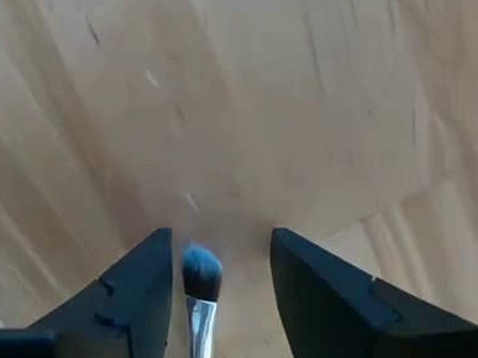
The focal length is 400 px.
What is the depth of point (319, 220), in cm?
11.1
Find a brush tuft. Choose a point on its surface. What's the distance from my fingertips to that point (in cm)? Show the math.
Where the fingertips would meet: at (230, 242), depth ≈ 10.9 cm
Brush tuft: at (200, 261), depth ≈ 11.3 cm
Forward = object depth - fingertip depth = 11.3 - 10.9 = 0.4 cm
Right of the fingertips ≈ -0.8 cm
Down from the fingertips ≈ 0.6 cm
Total distance = √(forward² + right² + down²) = √(0.4² + (-0.8)² + 0.6²) = 1.1 cm
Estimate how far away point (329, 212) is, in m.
0.11
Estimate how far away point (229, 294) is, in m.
0.12
